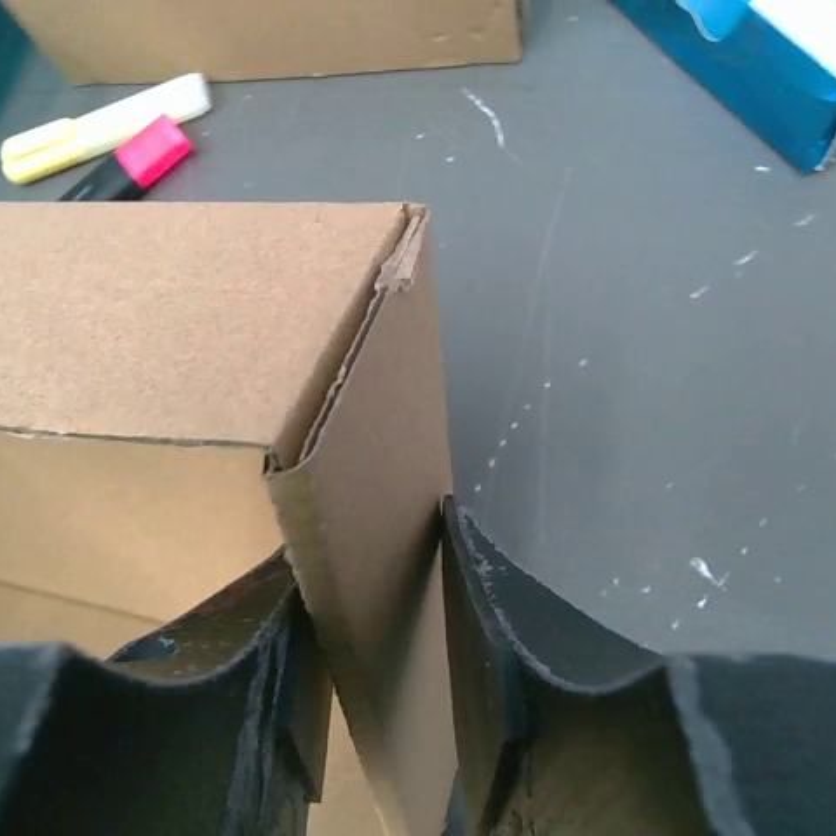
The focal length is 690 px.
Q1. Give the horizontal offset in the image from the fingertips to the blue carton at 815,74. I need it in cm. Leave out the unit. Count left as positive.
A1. -14.8

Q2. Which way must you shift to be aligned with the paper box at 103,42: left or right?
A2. left

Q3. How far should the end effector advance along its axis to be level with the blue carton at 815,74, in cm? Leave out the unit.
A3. 16.9

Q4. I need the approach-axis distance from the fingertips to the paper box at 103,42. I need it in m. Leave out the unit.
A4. 0.298

